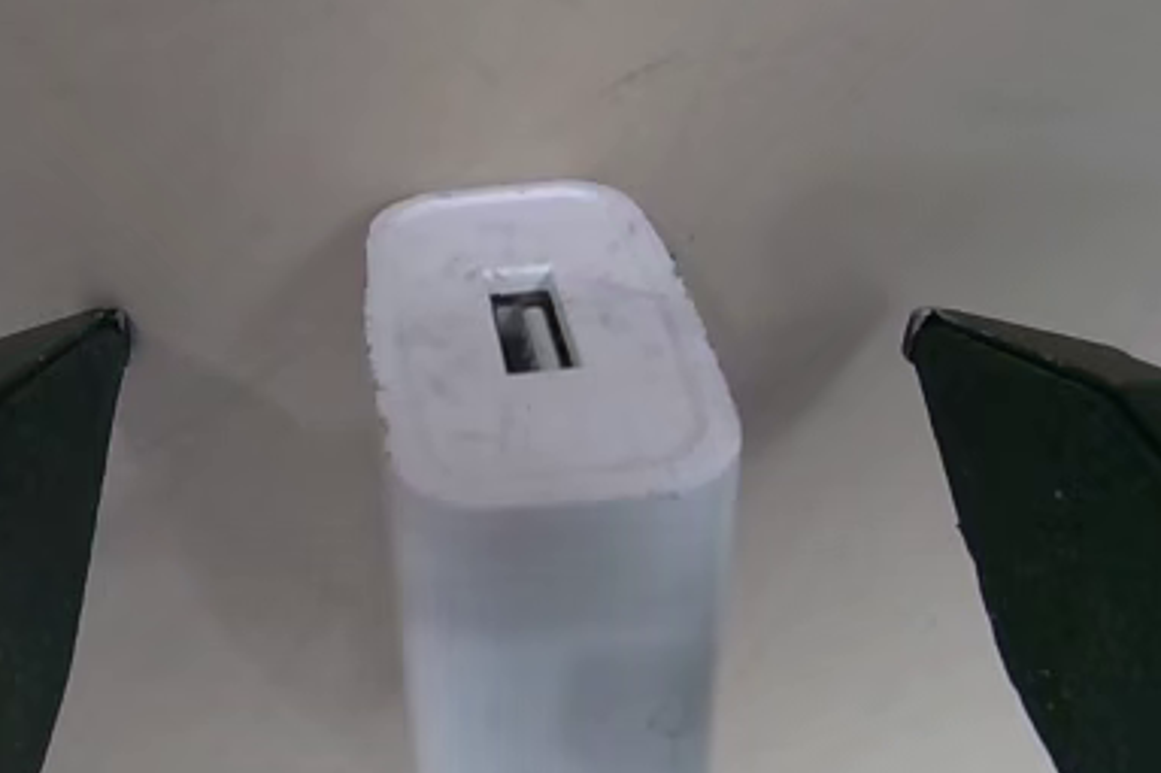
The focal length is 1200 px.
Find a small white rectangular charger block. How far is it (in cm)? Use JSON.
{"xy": [556, 407], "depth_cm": 8.1}
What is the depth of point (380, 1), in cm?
9.2
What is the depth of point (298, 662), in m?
0.118
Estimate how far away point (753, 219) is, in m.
0.104
